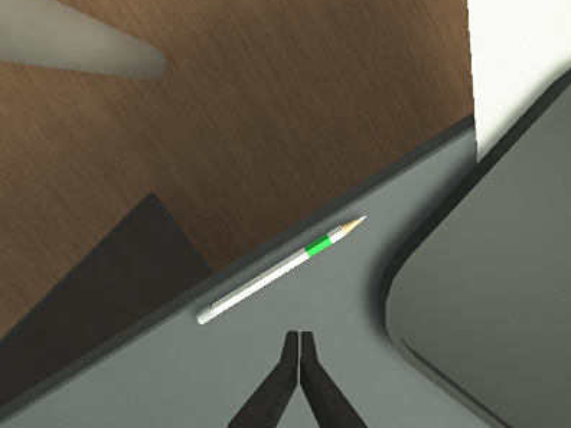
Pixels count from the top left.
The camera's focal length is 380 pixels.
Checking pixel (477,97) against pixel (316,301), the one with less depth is pixel (477,97).
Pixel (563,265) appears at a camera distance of 29 centimeters.
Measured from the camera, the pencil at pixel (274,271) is 26 centimeters away.
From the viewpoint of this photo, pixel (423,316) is 29 centimeters away.
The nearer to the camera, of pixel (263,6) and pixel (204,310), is pixel (204,310).
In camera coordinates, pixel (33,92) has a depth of 101 centimeters.
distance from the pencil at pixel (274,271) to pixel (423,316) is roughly 12 centimeters
